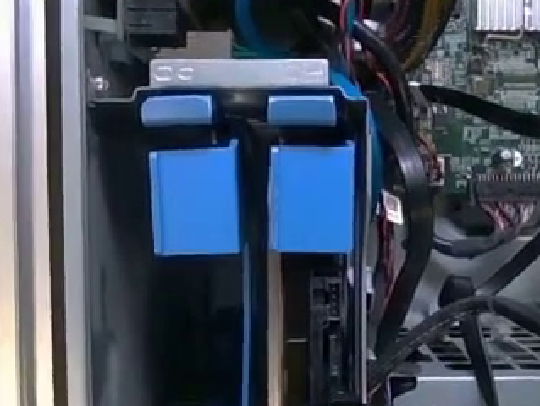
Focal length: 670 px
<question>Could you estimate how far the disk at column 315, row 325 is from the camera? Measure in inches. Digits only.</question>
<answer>6.7</answer>
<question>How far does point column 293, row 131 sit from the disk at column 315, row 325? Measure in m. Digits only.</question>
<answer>0.050</answer>
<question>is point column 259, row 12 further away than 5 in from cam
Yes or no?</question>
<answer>yes</answer>
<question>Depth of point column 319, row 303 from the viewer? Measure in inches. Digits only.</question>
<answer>6.7</answer>
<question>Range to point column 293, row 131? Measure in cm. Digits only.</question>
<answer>16.8</answer>
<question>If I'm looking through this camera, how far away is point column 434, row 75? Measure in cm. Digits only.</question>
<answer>29.6</answer>
